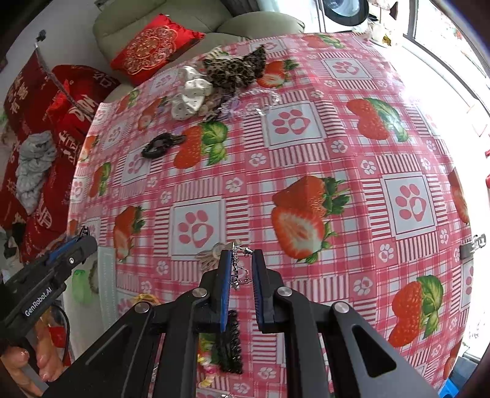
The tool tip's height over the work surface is 2.3 inches.
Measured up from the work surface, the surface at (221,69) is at 1.4 inches.
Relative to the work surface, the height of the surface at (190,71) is 2.0 inches.
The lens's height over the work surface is 7.3 inches.
